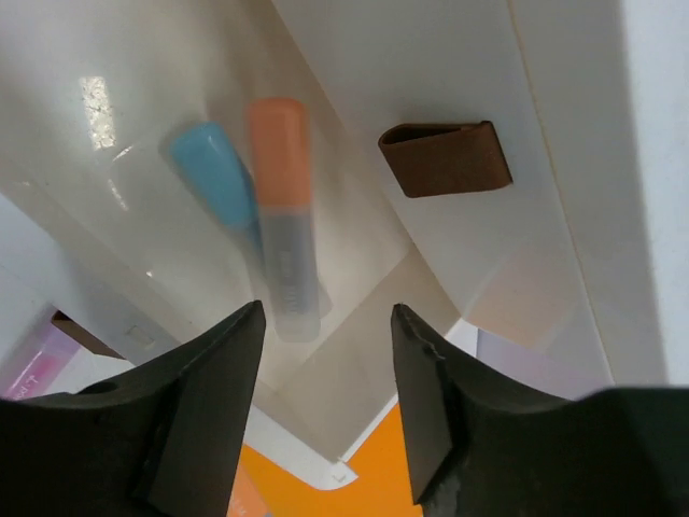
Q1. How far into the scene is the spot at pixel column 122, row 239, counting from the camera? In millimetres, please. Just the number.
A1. 180

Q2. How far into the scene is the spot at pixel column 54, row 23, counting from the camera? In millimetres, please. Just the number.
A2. 148

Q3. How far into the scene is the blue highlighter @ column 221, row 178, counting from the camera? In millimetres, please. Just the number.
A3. 183

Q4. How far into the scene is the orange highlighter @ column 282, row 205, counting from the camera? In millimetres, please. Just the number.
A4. 195

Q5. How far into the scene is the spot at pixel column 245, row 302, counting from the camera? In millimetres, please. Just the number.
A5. 215

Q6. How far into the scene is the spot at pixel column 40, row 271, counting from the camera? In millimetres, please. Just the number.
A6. 110

